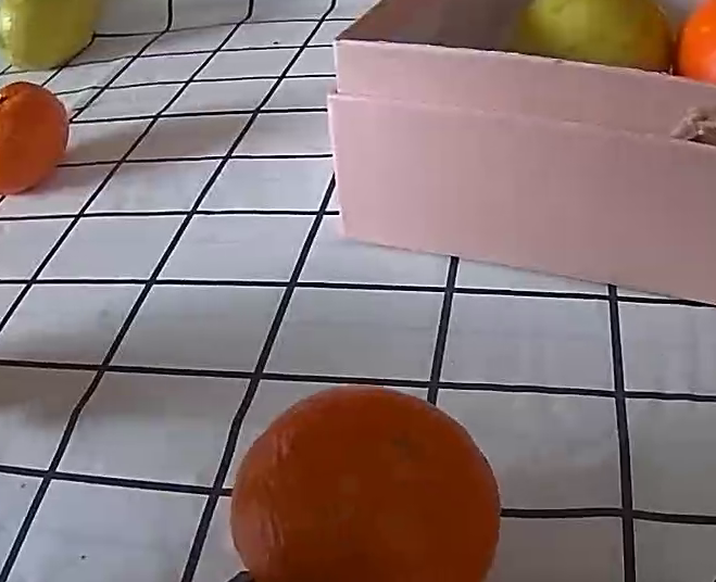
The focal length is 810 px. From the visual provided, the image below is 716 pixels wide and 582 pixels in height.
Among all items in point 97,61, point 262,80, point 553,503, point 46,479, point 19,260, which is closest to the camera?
point 553,503

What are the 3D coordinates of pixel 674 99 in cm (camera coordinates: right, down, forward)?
(7.8, -5.1, 19.1)

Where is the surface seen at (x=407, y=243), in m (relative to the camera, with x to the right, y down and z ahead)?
(0.015, -0.015, 0.251)

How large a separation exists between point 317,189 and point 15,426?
0.133 m

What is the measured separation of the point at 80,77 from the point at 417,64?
266 mm

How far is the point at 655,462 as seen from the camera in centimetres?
17.9

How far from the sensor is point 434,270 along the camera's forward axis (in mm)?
245

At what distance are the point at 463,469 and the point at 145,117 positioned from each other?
0.282m

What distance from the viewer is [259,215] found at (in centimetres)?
28.0

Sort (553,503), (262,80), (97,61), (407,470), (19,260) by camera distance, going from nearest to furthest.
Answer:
(407,470), (553,503), (19,260), (262,80), (97,61)

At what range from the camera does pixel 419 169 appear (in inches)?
9.15

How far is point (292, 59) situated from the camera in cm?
39.4

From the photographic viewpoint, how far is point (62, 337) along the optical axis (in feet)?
0.787

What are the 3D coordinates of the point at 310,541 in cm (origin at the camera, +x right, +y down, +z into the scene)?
(-0.8, 3.7, 11.7)

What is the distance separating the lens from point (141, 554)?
6.88 inches

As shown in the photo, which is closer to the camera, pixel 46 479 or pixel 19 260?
pixel 46 479

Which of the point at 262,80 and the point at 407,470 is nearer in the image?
the point at 407,470

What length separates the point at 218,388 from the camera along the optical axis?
215 millimetres

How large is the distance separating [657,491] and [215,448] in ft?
0.352

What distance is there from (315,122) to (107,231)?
99 millimetres

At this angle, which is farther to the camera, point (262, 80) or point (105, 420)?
point (262, 80)

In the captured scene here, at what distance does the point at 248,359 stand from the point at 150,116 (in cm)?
18.1

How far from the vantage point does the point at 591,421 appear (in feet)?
0.628
